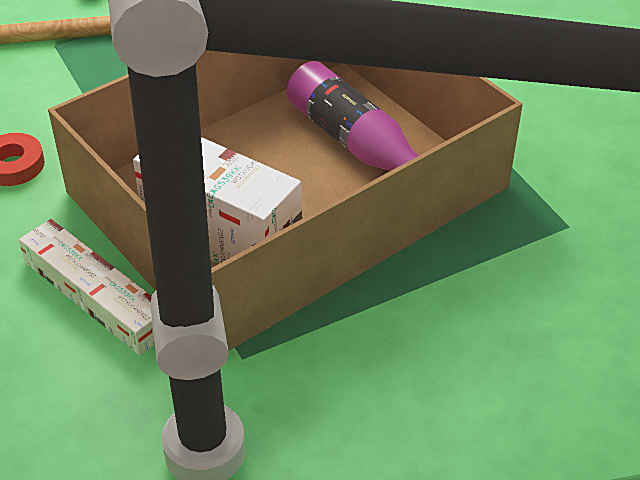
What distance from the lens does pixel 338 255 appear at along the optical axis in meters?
1.11

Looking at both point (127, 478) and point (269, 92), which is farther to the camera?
point (269, 92)

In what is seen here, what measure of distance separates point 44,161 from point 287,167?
11.11 inches

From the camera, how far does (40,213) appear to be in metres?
1.22

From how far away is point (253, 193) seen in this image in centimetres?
109.5

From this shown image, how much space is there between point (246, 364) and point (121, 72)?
0.50 metres

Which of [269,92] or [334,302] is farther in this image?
[269,92]

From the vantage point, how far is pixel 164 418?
40.65 inches

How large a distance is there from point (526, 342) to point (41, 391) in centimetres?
47.4

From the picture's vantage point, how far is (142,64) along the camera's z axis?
2.150 feet

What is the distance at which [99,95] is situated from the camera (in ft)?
3.90

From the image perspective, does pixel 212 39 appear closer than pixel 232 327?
Yes

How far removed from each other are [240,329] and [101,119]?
30.2cm

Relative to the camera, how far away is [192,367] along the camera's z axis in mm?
865

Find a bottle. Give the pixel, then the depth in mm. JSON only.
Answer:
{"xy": [348, 117], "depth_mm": 1251}

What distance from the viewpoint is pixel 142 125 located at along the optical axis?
0.71 meters

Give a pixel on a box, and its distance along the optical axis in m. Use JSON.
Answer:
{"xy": [91, 284], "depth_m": 1.101}

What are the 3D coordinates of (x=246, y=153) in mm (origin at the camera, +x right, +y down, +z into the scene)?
(-86, -101, 1289)

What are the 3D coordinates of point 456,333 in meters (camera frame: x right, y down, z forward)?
(0.136, 0.093, 1.104)
